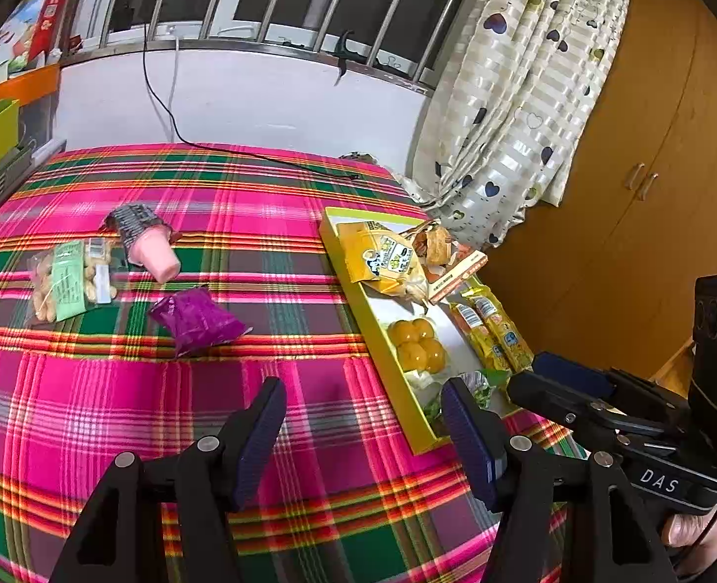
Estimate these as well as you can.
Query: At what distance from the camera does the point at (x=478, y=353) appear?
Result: 28.3 cm.
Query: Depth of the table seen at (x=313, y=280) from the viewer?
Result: 30.2 cm.
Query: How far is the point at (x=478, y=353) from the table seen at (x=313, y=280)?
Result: 18.1 cm.
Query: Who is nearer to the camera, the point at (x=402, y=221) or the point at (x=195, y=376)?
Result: The point at (x=195, y=376).
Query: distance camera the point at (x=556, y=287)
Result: 85.0 cm.
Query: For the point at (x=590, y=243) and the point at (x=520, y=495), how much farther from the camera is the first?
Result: 68.1 cm.
